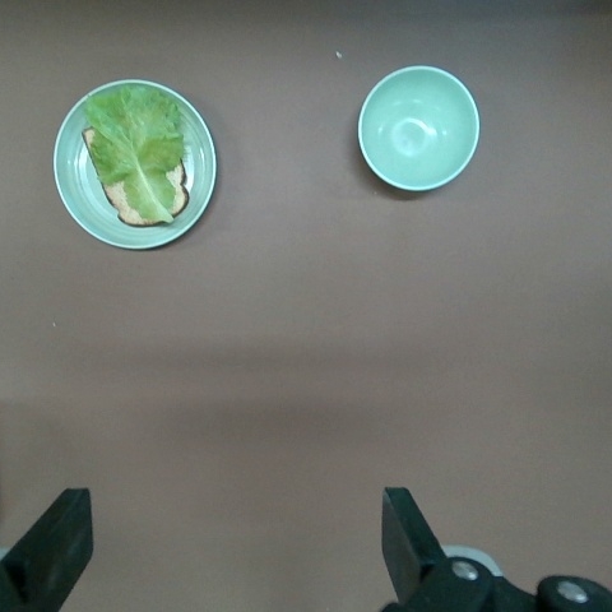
### If the robot shifts sideways to the camera's left, does it go away from or toward the green plate at x=84, y=200?
Toward.

### If you cut the picture in two and binned the half with the green plate at x=84, y=200, which half, right or left, did you bin?
Left.

### Splitting the image down the middle, would the left piece hold more or less of the mint-green bowl at x=420, y=121 than the right piece?
Less.

